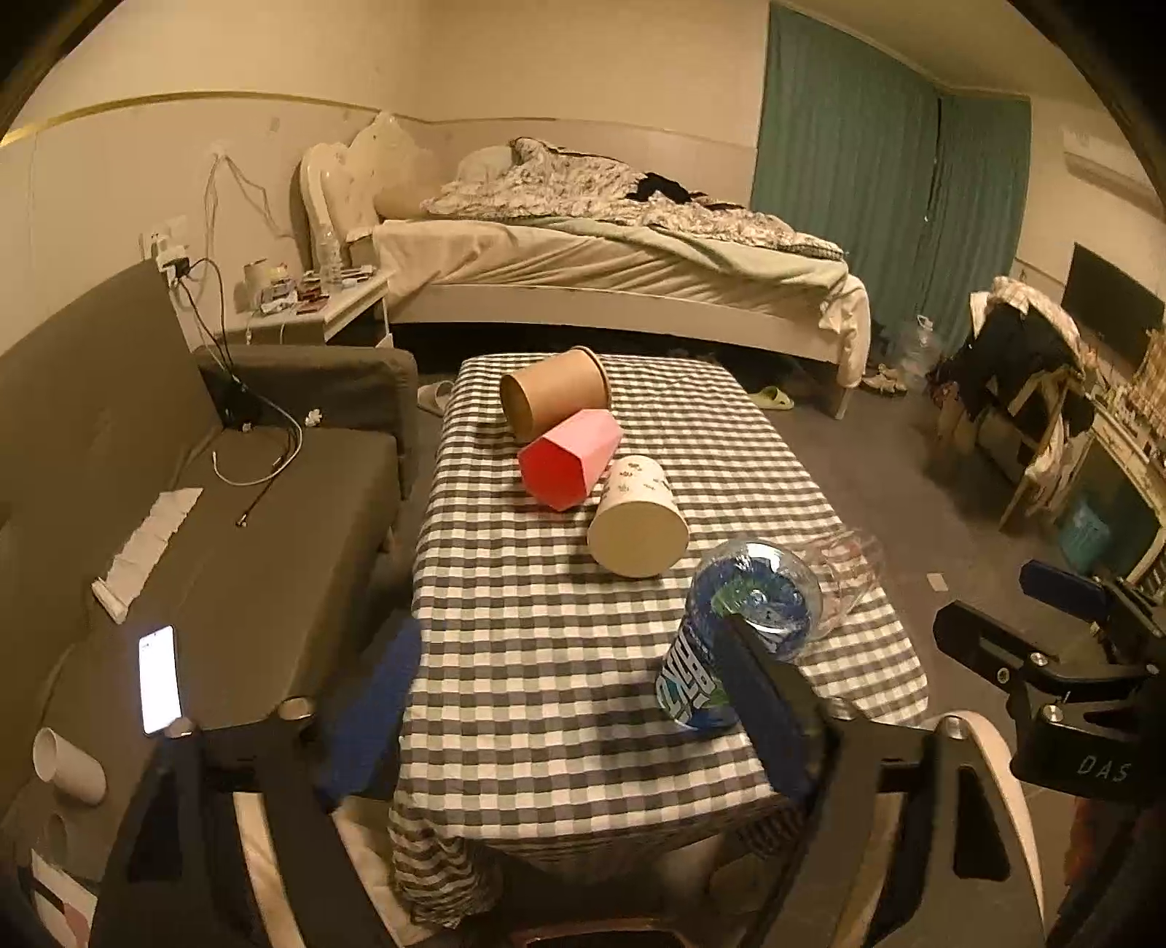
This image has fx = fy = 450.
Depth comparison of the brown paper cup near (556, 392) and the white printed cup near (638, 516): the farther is the brown paper cup.
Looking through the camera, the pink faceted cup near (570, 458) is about 348 millimeters away.
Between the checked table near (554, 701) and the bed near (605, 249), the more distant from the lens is the bed.
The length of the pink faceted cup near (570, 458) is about 102 millimeters.
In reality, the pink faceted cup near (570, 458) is 58 millimeters wide.
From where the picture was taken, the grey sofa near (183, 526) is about 570 millimeters away.
